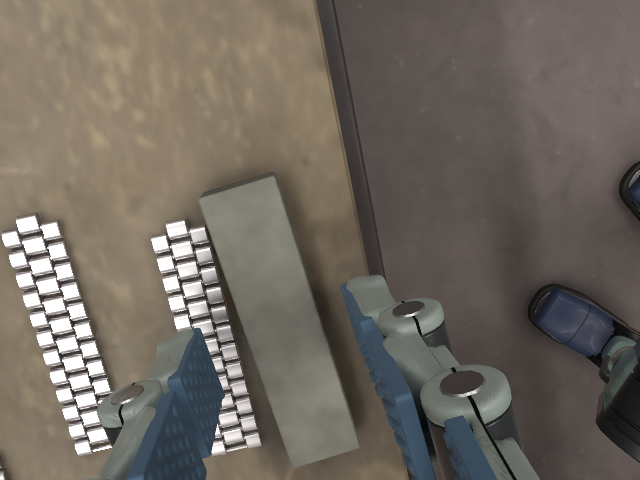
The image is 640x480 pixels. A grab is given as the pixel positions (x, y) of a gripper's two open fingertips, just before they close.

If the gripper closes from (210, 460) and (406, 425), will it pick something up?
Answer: No

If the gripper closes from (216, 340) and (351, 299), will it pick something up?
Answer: Yes

